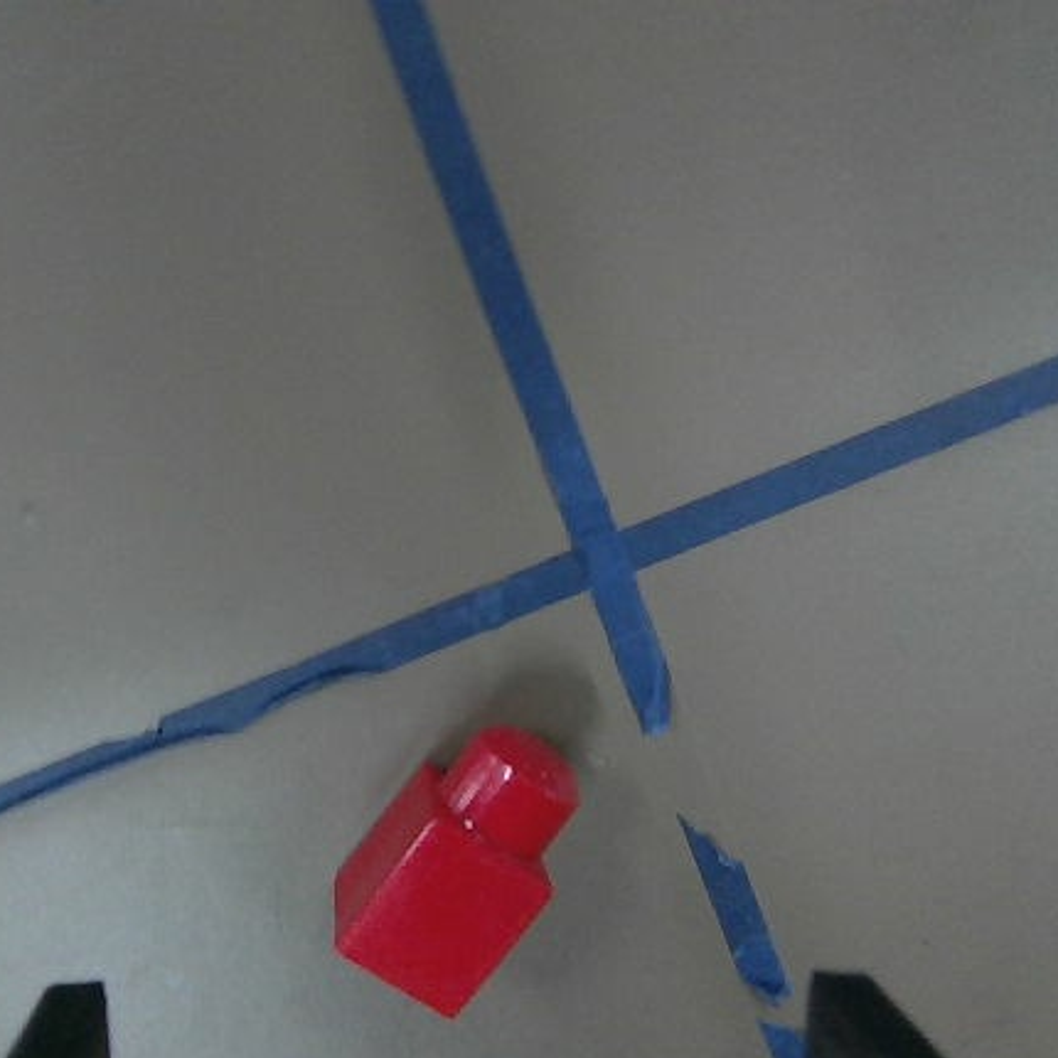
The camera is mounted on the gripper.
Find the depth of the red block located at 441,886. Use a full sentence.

The estimated depth of the red block located at 441,886 from the camera is 23.5 centimeters.

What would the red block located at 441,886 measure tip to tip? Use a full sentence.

From one end to the other, the red block located at 441,886 is roughly 6.0 centimeters.

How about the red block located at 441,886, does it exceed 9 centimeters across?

no

